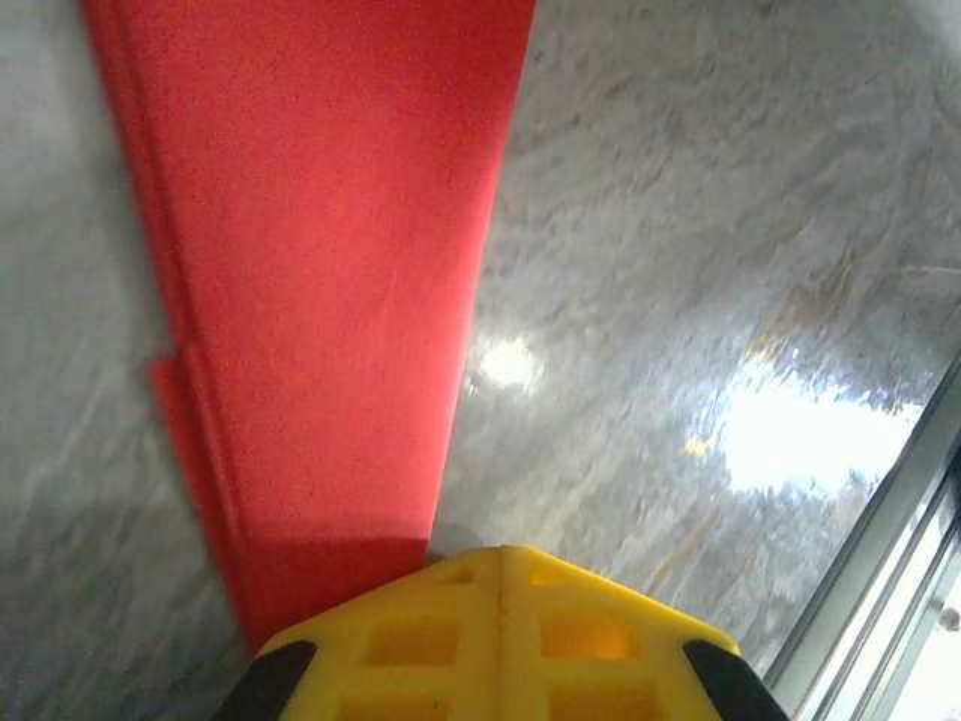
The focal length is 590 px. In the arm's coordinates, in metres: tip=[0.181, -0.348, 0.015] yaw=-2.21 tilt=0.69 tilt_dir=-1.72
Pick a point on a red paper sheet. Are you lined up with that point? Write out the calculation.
Red paper sheet: pixel (316, 141)
Going straight down, the gripper lands at: (488, 577)
Gap right in the image ≈ -0.026 m
Gap up in the image ≈ 0.064 m
Image right, in the arm's axes = (cos(yaw), sin(yaw)) = (cos(-2.21), sin(-2.21)) = (-0.597, -0.803)
Image up, in the arm's axes = (-sin(yaw), cos(yaw)) = (0.803, -0.597)
Move = gap right × image right + gap up × image up = -0.026 × (-0.597, -0.803) + 0.064 × (0.803, -0.597) = (0.067, -0.017) m
Goal = tip + move = (0.181, -0.348) + (0.067, -0.017) = (0.248, -0.365) m
Distance to move = √(0.067² + (-0.017)²) = 0.069 m
Lined up (within 0.02 m)? 0.069 ≥ 0.02, so no
